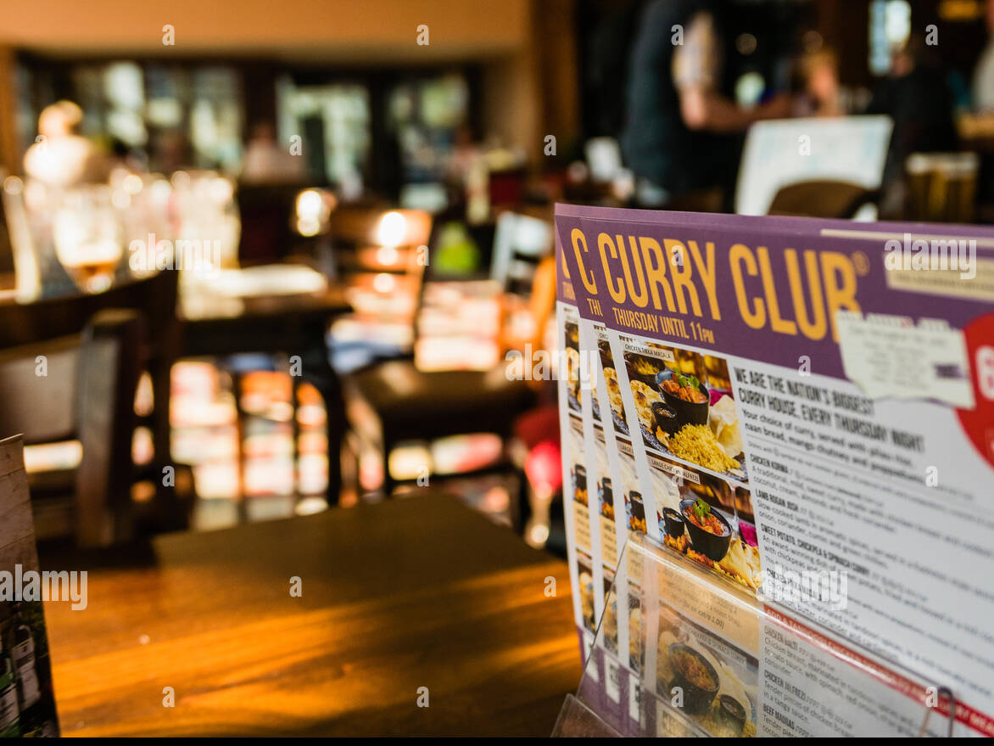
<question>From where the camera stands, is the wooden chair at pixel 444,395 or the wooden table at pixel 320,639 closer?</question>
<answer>the wooden table</answer>
